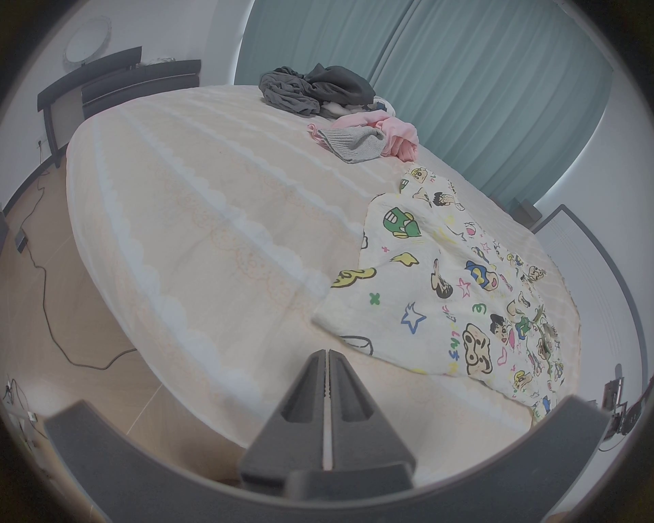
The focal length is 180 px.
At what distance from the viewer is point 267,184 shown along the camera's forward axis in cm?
16.2

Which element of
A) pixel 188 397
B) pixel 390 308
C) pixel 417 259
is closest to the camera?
pixel 188 397

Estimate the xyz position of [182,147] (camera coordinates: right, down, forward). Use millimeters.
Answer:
(-176, -139, 154)

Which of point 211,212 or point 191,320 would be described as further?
point 211,212

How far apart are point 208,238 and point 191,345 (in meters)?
0.071

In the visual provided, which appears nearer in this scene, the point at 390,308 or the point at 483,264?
the point at 390,308

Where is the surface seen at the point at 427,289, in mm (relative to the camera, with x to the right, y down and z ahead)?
(83, 24, 134)

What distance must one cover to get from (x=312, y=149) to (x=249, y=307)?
0.841 feet

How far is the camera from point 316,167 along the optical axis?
0.217 metres

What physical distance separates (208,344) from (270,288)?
49mm

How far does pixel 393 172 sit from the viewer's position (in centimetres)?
30.5

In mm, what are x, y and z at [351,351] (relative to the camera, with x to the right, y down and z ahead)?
(16, 56, 102)

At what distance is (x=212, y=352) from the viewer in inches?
3.12

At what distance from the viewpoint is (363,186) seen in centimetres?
23.0

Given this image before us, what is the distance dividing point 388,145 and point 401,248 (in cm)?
32.2

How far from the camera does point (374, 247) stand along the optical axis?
0.524 ft

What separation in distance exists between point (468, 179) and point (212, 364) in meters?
1.820

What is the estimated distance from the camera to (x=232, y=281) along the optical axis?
101 mm

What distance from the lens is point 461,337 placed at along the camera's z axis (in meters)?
0.126

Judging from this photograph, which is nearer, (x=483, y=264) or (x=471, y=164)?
(x=483, y=264)

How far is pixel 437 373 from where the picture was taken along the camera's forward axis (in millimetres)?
108

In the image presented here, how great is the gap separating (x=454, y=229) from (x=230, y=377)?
1.130 feet

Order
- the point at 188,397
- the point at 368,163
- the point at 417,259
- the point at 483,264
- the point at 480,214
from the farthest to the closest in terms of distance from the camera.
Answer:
the point at 480,214 → the point at 368,163 → the point at 483,264 → the point at 417,259 → the point at 188,397
